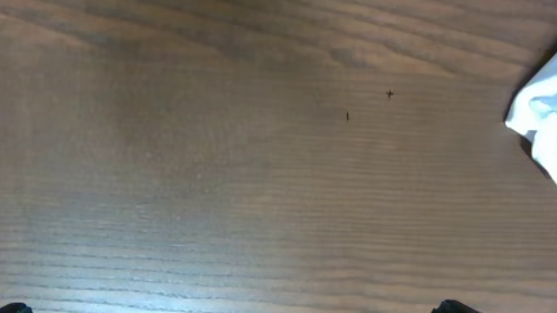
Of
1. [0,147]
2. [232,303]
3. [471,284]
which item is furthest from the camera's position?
[471,284]

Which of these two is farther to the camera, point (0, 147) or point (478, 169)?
point (478, 169)

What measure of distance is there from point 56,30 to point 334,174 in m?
0.212

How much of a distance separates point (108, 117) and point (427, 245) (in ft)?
0.822

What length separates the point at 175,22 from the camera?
0.919 feet

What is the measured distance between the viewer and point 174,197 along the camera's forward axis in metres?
0.275

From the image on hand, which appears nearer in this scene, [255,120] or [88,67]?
[88,67]

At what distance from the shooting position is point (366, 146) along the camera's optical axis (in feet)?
1.043

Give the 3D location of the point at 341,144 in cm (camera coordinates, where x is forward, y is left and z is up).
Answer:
(31.2, -4.4, 0.8)

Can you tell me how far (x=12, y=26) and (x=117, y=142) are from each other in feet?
0.318

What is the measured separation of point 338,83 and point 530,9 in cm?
18.0

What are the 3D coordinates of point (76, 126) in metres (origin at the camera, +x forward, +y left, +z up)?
(0.258, 0.130, 0.019)

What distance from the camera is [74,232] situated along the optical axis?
255 mm

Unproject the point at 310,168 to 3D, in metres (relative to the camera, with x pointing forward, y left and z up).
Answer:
(0.304, -0.022, -0.009)

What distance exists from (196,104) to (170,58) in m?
0.035

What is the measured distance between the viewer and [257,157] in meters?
0.293

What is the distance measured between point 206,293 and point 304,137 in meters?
0.129

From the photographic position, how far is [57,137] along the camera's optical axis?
25.5 centimetres

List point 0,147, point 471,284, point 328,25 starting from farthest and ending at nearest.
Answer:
point 471,284
point 328,25
point 0,147

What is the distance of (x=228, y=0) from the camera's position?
0.292 m

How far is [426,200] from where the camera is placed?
0.331m

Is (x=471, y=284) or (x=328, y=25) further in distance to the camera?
(x=471, y=284)

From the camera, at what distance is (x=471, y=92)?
34.6 cm
